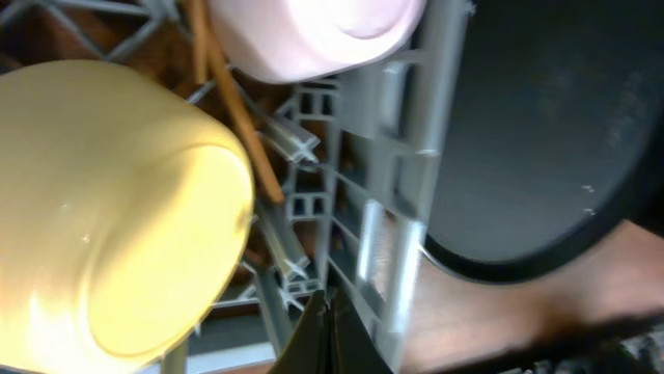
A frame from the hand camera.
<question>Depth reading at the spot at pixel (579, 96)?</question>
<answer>30.5 cm.</answer>
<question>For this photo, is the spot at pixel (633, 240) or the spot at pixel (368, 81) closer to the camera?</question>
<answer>The spot at pixel (368, 81).</answer>
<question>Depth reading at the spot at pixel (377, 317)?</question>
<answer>18.2 cm.</answer>
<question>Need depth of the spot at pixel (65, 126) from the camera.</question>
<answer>9.4 cm.</answer>
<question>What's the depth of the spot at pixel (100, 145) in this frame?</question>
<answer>9.4 cm.</answer>
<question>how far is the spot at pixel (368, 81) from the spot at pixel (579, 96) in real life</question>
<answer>24.3 cm.</answer>
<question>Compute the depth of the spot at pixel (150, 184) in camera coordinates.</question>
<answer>10.0 cm.</answer>
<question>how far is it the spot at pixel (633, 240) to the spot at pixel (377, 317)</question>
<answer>42.4 cm.</answer>
